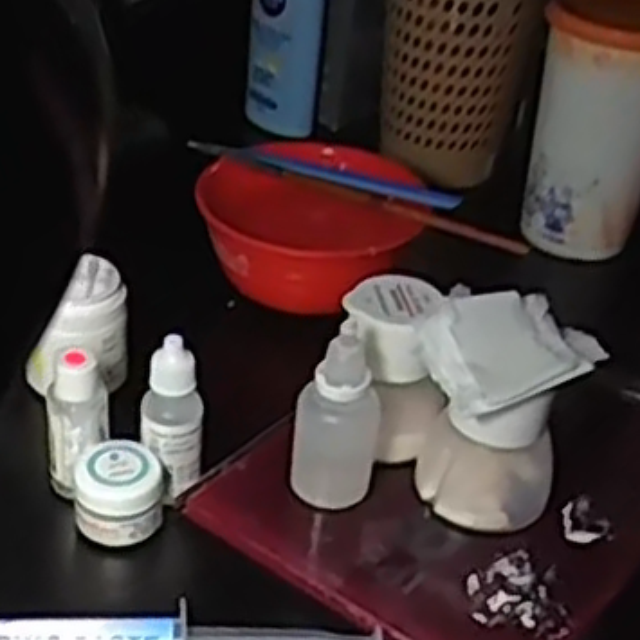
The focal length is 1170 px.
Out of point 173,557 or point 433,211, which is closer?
point 173,557

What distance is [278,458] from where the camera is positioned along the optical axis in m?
0.45

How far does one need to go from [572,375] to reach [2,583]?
22.4cm

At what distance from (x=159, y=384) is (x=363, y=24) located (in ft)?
1.12

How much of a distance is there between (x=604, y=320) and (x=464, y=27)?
0.17 metres

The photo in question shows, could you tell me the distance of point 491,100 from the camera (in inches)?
26.81

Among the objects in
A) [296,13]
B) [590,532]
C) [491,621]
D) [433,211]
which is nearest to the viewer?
[491,621]

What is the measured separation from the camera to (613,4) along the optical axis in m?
0.60

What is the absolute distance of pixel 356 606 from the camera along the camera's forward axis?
1.320ft

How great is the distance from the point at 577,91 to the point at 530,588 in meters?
0.27

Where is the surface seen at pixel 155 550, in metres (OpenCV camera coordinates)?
(-0.063, 0.089, 0.445)

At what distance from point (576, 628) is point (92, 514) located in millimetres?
175

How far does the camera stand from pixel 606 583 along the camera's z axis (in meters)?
0.42

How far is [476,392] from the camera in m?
0.40

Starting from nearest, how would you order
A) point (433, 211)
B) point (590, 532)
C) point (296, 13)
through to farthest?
1. point (590, 532)
2. point (433, 211)
3. point (296, 13)

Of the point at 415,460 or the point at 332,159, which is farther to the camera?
the point at 332,159

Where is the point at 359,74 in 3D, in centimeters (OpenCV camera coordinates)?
(2.3, -14.6, 71.7)

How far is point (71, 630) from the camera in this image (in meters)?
0.37

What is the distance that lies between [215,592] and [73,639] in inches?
3.61

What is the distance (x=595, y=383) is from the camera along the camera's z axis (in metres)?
0.54

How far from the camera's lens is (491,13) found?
63.6cm

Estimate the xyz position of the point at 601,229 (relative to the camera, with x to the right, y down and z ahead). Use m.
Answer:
(0.145, -0.046, 0.626)

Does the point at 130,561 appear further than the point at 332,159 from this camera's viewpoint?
No
